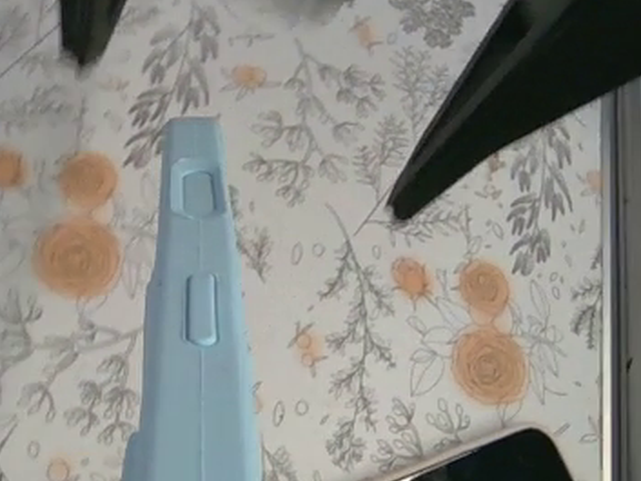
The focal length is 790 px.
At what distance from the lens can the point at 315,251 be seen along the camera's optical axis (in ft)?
1.275

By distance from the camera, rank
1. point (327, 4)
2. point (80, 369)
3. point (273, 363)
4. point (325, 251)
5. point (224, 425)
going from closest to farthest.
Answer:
point (224, 425) → point (327, 4) → point (80, 369) → point (273, 363) → point (325, 251)

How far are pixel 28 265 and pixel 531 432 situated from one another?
24.0cm

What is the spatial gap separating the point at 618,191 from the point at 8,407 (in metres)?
0.345

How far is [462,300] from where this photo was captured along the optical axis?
40.6 cm

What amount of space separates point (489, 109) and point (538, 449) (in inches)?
9.31

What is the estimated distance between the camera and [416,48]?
18.26 inches

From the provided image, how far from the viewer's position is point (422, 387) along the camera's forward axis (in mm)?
379

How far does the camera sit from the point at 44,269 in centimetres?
33.6

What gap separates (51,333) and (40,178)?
0.076 m

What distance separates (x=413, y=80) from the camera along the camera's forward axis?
453mm

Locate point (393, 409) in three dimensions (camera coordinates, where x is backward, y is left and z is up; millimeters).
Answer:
(-369, -32, -78)

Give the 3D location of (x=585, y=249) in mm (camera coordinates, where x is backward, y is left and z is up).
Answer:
(-446, -136, -6)

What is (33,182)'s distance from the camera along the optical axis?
35.1 centimetres

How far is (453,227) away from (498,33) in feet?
0.729

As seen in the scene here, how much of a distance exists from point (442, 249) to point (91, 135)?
184 mm

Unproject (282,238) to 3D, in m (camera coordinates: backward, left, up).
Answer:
(-0.385, 0.020, 0.001)

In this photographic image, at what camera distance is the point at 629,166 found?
48.1 cm

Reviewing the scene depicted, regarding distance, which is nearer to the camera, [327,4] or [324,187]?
[327,4]

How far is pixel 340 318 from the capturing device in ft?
1.242

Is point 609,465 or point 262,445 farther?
point 609,465

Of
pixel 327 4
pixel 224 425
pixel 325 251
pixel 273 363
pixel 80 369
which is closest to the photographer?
pixel 224 425

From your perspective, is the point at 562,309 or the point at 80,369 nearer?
the point at 80,369
